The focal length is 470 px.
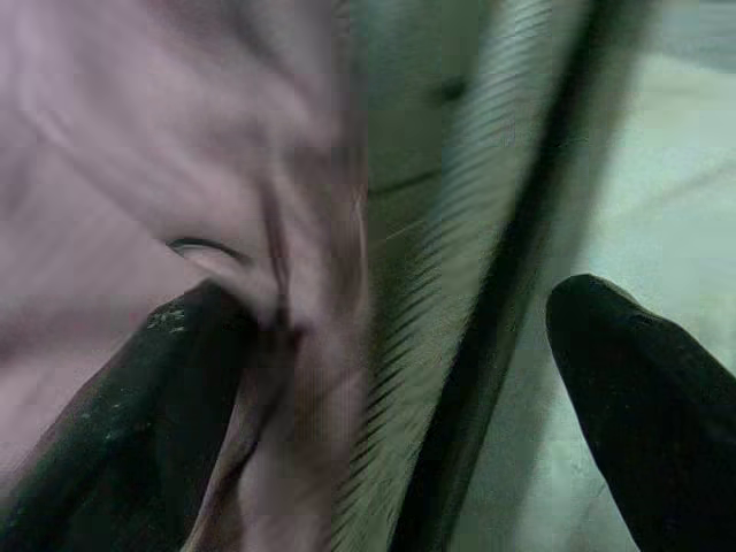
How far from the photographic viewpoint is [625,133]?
0.547 m

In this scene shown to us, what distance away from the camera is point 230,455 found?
0.088 m

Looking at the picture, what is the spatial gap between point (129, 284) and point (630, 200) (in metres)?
0.557

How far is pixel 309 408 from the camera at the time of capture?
3.78 inches

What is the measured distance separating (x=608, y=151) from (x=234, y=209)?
571 mm

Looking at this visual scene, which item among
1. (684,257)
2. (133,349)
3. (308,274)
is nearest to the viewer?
(133,349)

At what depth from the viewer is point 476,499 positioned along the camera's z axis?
0.487m

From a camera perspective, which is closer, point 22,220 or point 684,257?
point 22,220

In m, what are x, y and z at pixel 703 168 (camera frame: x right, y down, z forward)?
(0.363, -0.119, 0.508)

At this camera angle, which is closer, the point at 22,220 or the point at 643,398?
the point at 643,398

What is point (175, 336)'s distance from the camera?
0.227ft

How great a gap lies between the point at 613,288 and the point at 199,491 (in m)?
0.082

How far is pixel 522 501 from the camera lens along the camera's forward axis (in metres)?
0.475

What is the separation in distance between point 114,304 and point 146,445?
3.9 centimetres

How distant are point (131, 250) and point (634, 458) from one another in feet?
0.307

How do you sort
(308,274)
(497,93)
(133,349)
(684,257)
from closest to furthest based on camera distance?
(133,349)
(308,274)
(497,93)
(684,257)

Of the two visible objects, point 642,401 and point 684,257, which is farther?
point 684,257

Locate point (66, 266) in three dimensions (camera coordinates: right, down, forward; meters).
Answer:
(-0.058, -0.002, 0.088)

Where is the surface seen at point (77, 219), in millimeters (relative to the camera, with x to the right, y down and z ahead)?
(-56, -11, 89)

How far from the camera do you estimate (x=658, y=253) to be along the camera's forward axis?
0.498 metres

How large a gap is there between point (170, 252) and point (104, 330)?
0.019 meters

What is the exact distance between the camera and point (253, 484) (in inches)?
3.56

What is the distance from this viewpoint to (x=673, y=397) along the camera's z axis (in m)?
0.063
